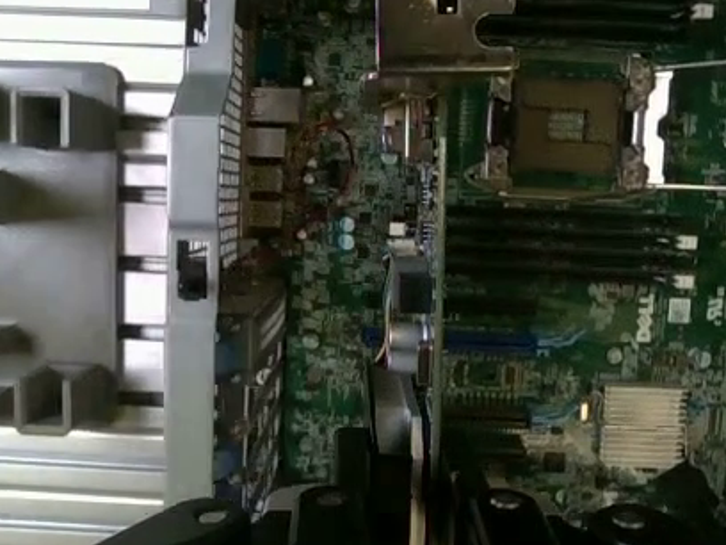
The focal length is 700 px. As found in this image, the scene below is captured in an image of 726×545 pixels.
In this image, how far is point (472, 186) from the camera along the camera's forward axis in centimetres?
36.9

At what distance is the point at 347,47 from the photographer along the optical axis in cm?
36.3

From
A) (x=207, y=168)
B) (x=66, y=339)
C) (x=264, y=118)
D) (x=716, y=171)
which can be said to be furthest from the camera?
(x=66, y=339)

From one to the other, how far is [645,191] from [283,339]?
0.204 m

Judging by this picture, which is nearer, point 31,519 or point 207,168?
point 207,168

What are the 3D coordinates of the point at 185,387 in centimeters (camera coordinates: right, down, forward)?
(-5.8, 3.8, 22.8)

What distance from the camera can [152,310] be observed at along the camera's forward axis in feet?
1.309

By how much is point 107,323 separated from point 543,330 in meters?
0.242

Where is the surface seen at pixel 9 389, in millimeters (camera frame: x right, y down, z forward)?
(-201, 67, 393)

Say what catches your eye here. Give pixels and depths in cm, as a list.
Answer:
- gpu (406, 415): 14.7 cm

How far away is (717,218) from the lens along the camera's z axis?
36.9 cm

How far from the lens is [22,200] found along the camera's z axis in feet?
1.272

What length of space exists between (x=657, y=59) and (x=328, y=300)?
0.695 ft

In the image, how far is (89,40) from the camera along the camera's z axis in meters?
0.385

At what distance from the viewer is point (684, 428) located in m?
0.377

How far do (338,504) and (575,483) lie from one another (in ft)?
1.011

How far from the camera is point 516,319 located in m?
0.376

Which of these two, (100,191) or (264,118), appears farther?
(100,191)
